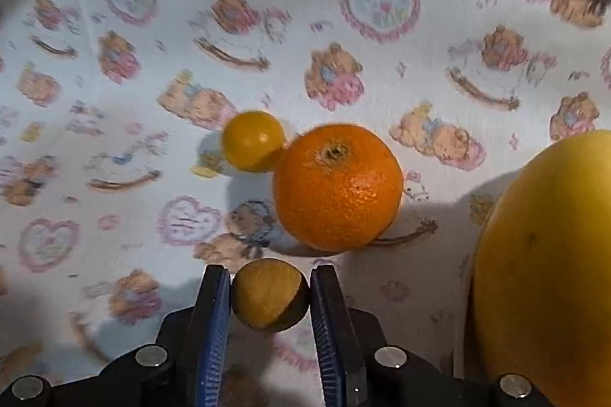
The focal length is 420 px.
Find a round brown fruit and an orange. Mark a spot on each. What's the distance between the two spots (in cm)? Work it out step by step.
Round brown fruit: pixel (271, 295), depth ≈ 11.6 cm
Orange: pixel (338, 182), depth ≈ 14.1 cm
Offset in the image plane ≈ 3.9 cm
Depth offset = 14.1 − 11.6 = 2.5 cm
Straight-line distance = √(offset in the image plane² + depth offset²) = √(3.9² + 2.5²) = 4.6 cm
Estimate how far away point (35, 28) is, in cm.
23.8
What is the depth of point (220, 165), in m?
0.202
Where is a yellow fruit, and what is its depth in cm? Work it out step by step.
Position in the image: (253, 139)
Edges: (253, 111), (253, 172)
Size in the image = 172 − 111 = 61 px
True size ≈ 2.7 cm
Distance = focal length × true size ÷ size in the image = 420 × 2.7 ÷ 61 = 18.6 cm
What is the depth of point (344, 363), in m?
0.078
